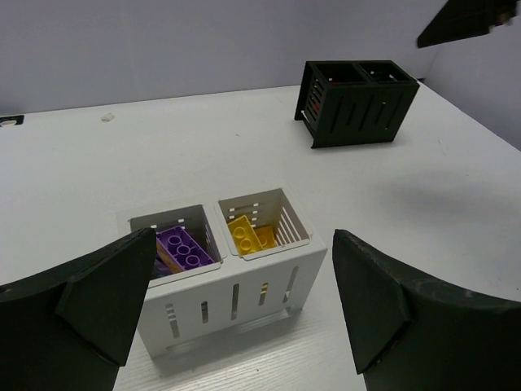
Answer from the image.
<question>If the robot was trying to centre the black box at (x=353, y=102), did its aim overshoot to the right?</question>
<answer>no</answer>
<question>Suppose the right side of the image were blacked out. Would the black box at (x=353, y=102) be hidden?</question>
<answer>yes</answer>
